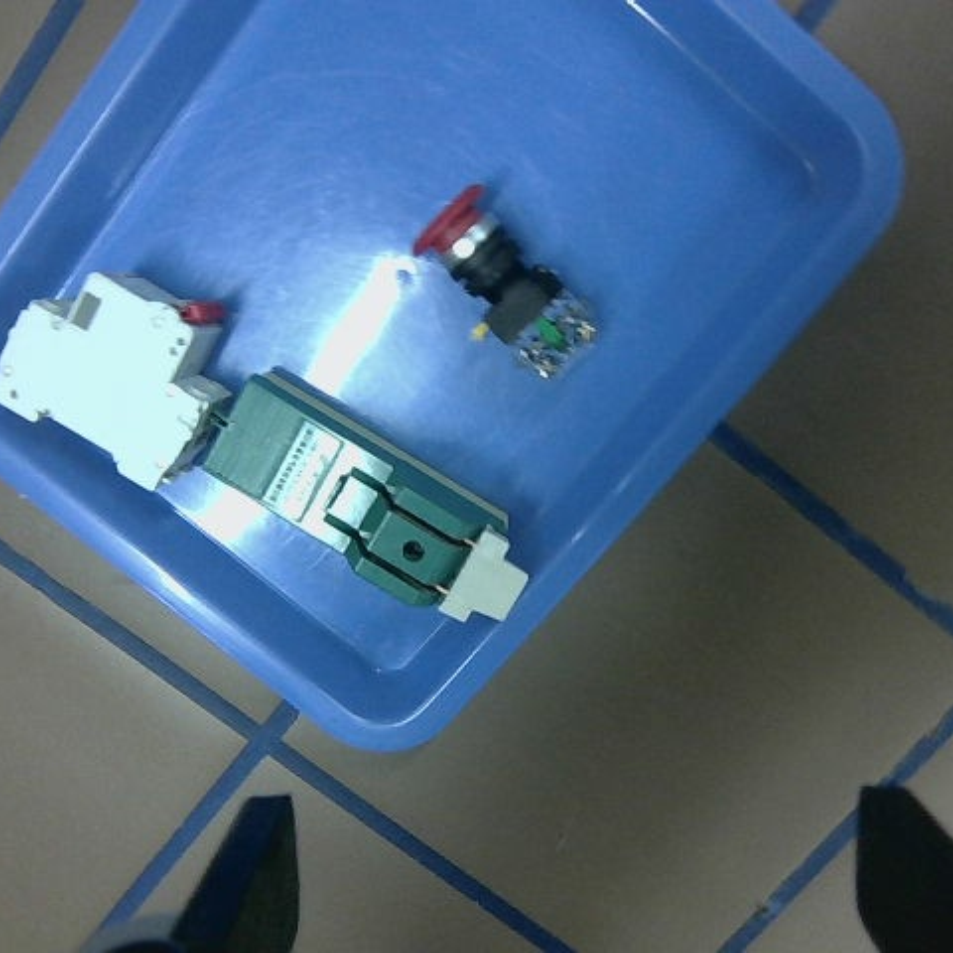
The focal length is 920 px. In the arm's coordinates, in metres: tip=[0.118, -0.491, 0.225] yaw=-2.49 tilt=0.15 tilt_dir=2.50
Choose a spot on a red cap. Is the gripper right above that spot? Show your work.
Red cap: at (459, 217)
Going straight down, the gripper lands at: (504, 482)
Gap right in the picture ≈ -0.017 m
Gap up in the picture ≈ 0.106 m
Picture right, in the arm's axes = (cos(yaw), sin(yaw)) = (cos(-2.49), sin(-2.49)) = (-0.795, -0.606)
Picture up, in the arm's axes = (-sin(yaw), cos(yaw)) = (0.606, -0.795)
Move = gap right × picture right + gap up × picture up = -0.017 × (-0.795, -0.606) + 0.106 × (0.606, -0.795) = (0.078, -0.074) m
New position = tip + move = (0.118, -0.491) + (0.078, -0.074) = (0.196, -0.565) m
Length of the move = √(0.078² + (-0.074)²) = 0.108 m
Lined up (within 0.02 m)? 0.108 ≥ 0.02, so no
